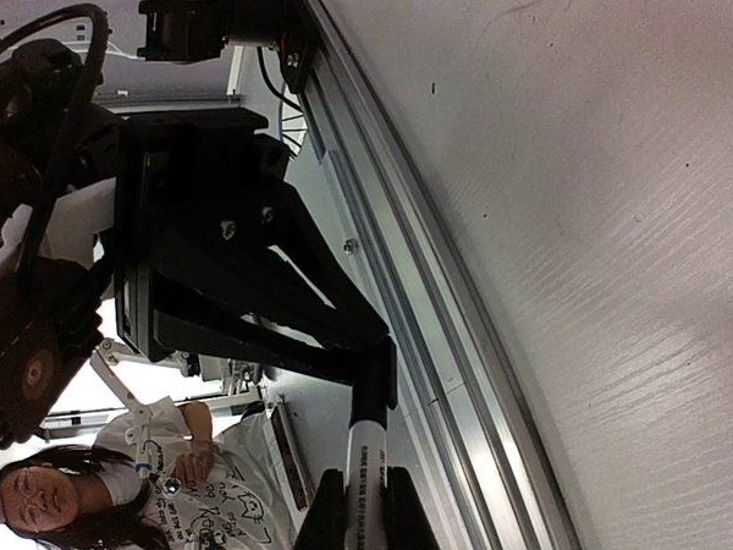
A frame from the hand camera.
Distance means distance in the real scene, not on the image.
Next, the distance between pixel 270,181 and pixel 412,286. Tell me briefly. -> It's about 4.3 inches.
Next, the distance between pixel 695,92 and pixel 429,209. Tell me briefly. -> It's about 6.2 inches.
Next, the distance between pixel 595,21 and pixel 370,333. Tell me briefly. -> It's about 5.7 inches.
